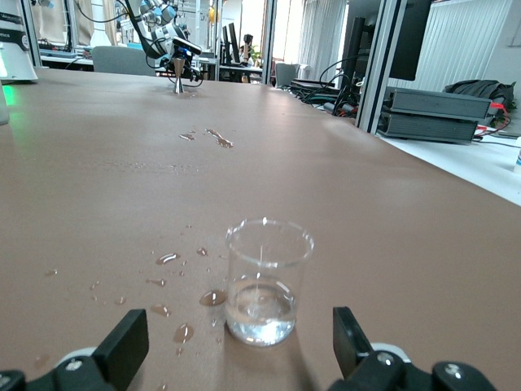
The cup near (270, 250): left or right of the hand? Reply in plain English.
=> The side of the gripper that the cup near (270, 250) is on is the right.
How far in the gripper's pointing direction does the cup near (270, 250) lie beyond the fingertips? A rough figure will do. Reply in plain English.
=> In the pointing direction, the distance still to close between the jaws and the cup near (270, 250) is 0.07 m.
